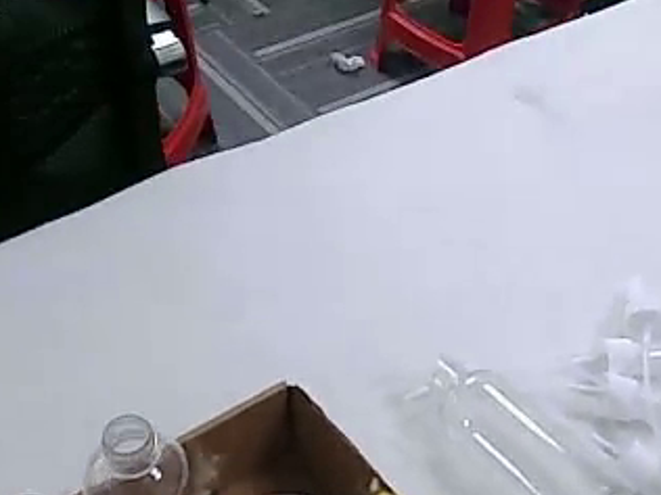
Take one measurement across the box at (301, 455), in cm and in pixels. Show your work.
True span ≈ 8.3 cm
Endpoints: (181, 437), (371, 467)
Span in pixels = √((371 - 181)² + (467 - 437)²) = 192 px
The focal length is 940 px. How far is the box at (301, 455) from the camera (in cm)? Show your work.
Distance from the camera = focal length × true span / span in pixels = 940 × 8.3 / 192 = 40.6 cm
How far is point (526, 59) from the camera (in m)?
0.694
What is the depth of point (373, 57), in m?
1.829
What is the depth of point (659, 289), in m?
0.547
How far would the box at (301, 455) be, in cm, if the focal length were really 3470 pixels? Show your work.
Distance from the camera = focal length × true span / span in pixels = 3470 × 8.3 / 192 = 150.0 cm
